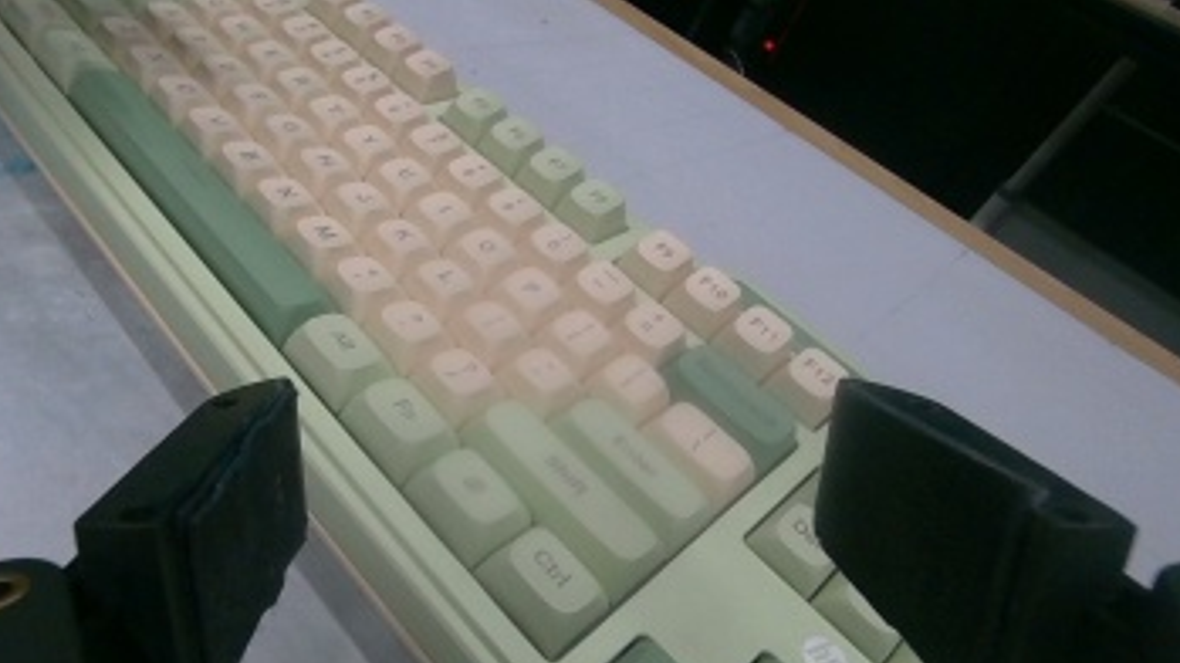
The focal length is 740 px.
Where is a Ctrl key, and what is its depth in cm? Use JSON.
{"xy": [535, 580], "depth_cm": 14.2}
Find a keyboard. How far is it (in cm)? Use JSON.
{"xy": [566, 394], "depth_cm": 17.7}
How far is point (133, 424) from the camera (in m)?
0.172
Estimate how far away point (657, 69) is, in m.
0.435
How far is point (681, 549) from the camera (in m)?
0.163
